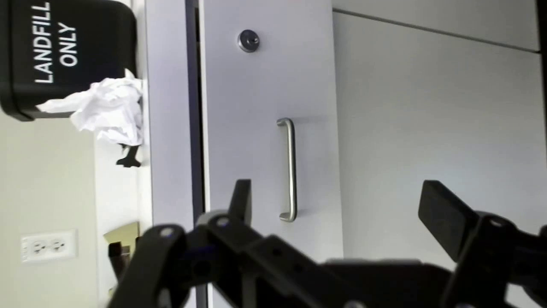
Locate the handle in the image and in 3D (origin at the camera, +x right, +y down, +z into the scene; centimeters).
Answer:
[292, 168], at (1.5, 1.3, 30.3)

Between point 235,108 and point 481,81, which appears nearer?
point 235,108

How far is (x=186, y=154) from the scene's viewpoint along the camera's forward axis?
0.306 metres

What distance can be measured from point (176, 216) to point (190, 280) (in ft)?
0.649

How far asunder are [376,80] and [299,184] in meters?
0.239

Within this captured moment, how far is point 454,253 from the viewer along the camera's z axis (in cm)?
13.1

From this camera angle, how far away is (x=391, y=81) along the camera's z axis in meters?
0.494

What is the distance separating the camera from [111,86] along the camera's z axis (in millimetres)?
377

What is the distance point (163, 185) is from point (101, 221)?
2.035 feet

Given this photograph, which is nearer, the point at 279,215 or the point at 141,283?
the point at 141,283

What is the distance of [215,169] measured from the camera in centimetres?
30.7

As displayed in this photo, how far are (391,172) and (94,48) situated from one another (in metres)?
0.471

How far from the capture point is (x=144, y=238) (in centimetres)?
10.5

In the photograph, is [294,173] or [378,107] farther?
[378,107]

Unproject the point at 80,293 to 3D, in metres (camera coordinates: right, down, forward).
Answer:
(-0.510, 0.360, 0.818)

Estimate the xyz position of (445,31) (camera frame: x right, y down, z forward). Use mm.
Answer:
(309, -225, 571)

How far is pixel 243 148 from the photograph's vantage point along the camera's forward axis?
12.51 inches

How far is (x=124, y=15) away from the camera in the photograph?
18.19 inches
